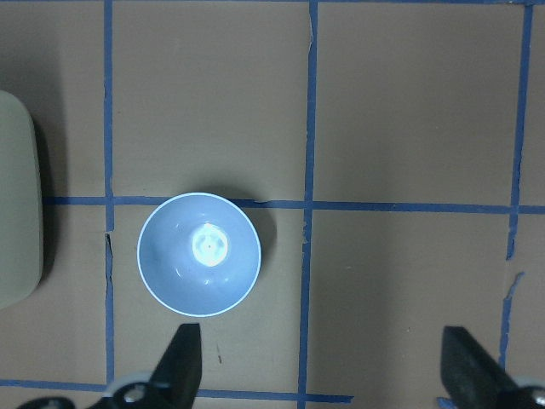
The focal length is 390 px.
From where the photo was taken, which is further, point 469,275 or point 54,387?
point 54,387

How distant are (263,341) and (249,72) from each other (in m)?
0.33

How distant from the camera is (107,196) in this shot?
0.49m

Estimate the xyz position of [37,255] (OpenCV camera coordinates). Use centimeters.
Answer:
(-28.3, 5.8, 47.1)

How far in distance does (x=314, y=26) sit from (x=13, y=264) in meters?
0.43

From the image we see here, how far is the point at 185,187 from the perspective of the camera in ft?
1.59

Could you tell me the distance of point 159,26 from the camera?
465 millimetres

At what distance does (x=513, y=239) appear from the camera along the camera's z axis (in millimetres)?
467

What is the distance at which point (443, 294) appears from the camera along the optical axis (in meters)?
0.48

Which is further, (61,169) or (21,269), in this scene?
(61,169)

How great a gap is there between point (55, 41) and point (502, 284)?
609 millimetres

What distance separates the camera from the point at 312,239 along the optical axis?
47.9 centimetres

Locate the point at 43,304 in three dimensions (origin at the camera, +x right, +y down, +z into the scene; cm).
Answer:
(-29.4, 12.5, 50.0)

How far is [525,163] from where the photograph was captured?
1.509 feet

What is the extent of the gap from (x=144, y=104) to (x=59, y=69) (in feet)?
0.37

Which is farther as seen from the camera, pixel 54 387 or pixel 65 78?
pixel 54 387

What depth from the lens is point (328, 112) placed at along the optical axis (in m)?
0.47

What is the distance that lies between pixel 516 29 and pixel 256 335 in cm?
47.1

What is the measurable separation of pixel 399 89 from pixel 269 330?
0.33 metres

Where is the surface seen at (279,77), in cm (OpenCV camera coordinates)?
(0.6, -15.1, 46.4)

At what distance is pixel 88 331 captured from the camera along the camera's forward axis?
0.50 m
